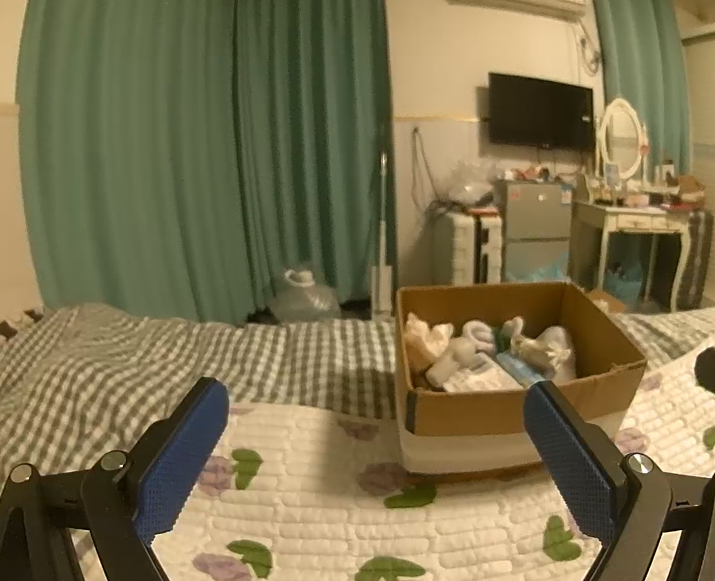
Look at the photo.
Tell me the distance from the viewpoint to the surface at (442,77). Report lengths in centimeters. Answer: About 184 cm
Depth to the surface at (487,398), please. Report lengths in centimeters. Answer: About 25 cm
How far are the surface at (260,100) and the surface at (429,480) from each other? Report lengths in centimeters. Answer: About 215 cm
